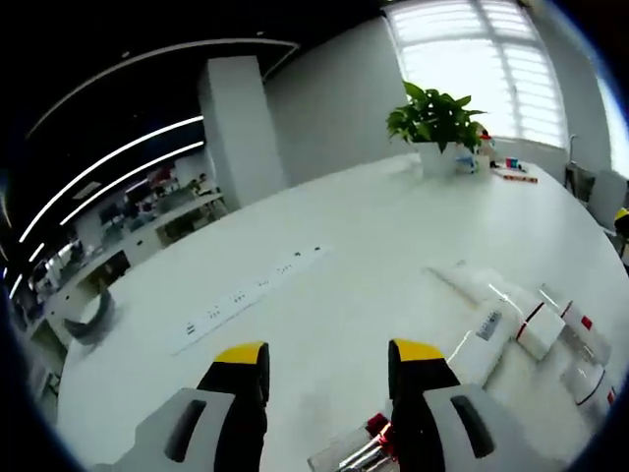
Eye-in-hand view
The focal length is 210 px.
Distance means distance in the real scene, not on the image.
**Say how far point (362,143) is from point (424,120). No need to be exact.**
189 cm

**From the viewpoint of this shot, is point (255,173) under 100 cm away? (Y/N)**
N

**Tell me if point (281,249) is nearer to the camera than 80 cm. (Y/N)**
Y

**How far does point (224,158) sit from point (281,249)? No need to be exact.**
234 cm

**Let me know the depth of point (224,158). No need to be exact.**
210 cm

